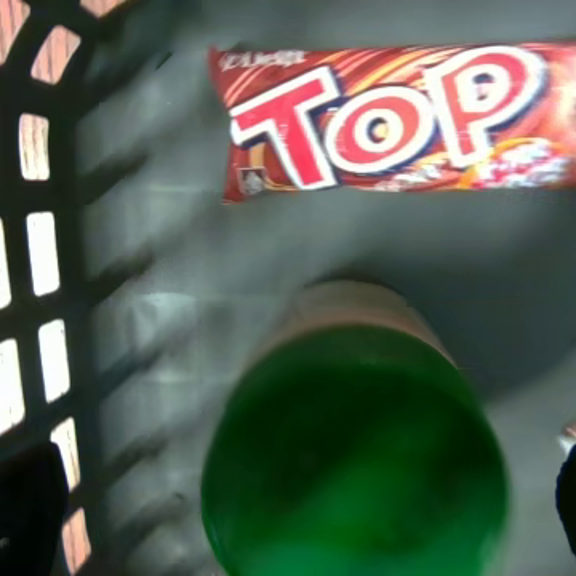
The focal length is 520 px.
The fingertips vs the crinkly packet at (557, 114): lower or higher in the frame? lower
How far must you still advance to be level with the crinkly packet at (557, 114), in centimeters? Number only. 9.0
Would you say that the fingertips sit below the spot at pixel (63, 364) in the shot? yes
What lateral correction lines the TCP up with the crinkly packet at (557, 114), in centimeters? 7.5 to the right
